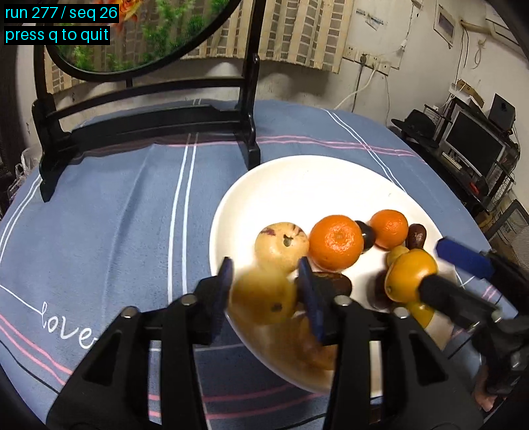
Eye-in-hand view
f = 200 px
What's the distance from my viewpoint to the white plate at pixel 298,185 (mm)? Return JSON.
{"answer_mm": 227}
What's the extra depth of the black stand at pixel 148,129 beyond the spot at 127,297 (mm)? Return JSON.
{"answer_mm": 121}
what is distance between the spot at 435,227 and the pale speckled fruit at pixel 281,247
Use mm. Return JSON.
{"answer_mm": 205}
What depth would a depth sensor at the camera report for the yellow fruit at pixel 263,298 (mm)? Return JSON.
{"answer_mm": 110}
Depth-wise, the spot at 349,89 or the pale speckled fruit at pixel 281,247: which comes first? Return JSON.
{"answer": "pale speckled fruit at pixel 281,247"}
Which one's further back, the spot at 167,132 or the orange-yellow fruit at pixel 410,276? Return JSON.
{"answer": "spot at 167,132"}
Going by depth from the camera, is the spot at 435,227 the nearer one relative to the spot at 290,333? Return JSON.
{"answer": false}
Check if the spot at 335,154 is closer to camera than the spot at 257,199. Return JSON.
{"answer": false}
